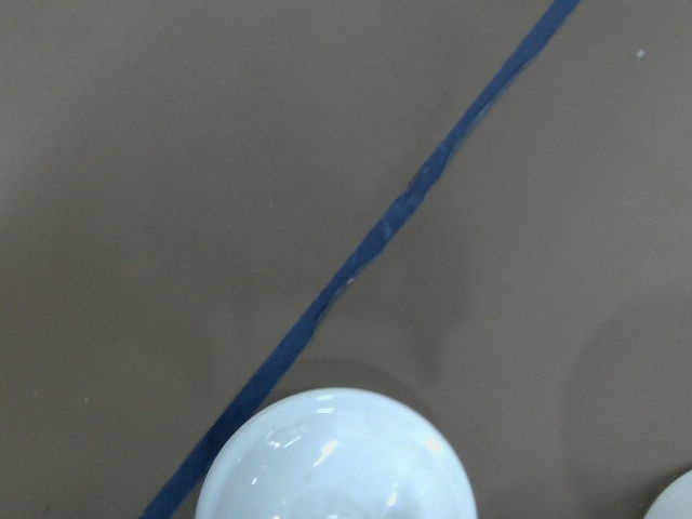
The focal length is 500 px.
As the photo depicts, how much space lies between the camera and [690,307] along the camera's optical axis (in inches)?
8.42

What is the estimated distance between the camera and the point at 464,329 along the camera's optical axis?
0.209 meters

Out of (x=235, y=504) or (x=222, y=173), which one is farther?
(x=222, y=173)

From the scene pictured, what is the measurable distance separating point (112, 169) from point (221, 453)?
12.3cm

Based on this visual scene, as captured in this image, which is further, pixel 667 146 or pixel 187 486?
pixel 667 146

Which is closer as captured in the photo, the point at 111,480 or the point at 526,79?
the point at 111,480

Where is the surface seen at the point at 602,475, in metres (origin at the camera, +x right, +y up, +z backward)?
(0.106, -0.088, -0.206)

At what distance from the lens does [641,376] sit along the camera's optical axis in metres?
0.211

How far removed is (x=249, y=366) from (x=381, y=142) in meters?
0.108

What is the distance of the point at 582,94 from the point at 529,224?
6.3 cm

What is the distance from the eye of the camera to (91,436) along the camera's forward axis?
0.652ft

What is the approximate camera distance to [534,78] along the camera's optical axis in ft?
0.719

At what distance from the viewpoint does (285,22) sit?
0.711 feet

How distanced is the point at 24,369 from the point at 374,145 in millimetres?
169

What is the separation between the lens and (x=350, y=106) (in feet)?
0.704

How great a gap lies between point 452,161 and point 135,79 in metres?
0.139

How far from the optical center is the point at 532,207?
21.4 centimetres

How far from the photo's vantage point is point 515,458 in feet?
0.674

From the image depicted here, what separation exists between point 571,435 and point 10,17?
29.5 cm

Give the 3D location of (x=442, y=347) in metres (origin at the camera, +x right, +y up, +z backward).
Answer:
(0.040, -0.036, -0.208)

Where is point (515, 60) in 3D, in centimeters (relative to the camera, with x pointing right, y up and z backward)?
(7.4, 8.8, -21.9)
